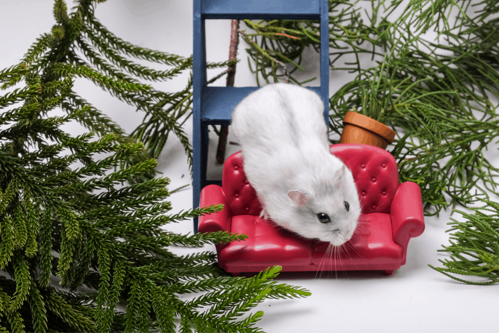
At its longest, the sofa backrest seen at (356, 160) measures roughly 7.9 centimeters.
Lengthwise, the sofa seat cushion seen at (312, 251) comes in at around 7.5 centimeters.
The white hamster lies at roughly 29.5 centimeters from the camera.
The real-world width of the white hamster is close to 3.6 centimeters.
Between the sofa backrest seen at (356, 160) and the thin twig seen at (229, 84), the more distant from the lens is the thin twig.
